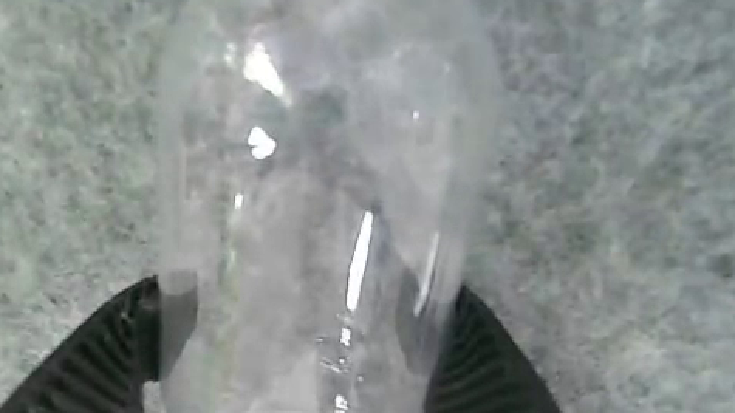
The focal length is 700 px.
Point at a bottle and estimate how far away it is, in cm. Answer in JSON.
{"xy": [328, 88], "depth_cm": 10.0}
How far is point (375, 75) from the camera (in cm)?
9.8
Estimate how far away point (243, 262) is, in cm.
11.7
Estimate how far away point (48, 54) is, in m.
0.114
